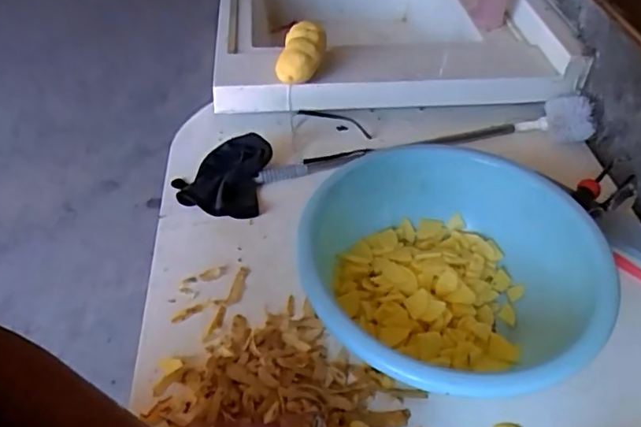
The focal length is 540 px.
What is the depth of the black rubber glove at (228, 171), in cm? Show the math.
Edge pixels: (171, 184), (257, 184)
Physical size ≈ 13.0 cm
Size in the image = 257 - 171 = 86 px
Distance = focal length · physical size / size in the image = 540 · 13.0 / 86 = 81.6 cm
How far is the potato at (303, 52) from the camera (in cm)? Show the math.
Edge pixels: (311, 21), (288, 84)
Physical size ≈ 10.7 cm
Size in the image = √((311 - 288)² + (84 - 21)²) = 67 px
Distance = focal length · physical size / size in the image = 540 · 10.7 / 67 = 86.2 cm
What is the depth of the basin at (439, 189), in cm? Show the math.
Edge pixels: (298, 271), (617, 271)
Physical size ≈ 37.4 cm
Size in the image = 617 - 298 = 319 px
Distance = focal length · physical size / size in the image = 540 · 37.4 / 319 = 63.3 cm
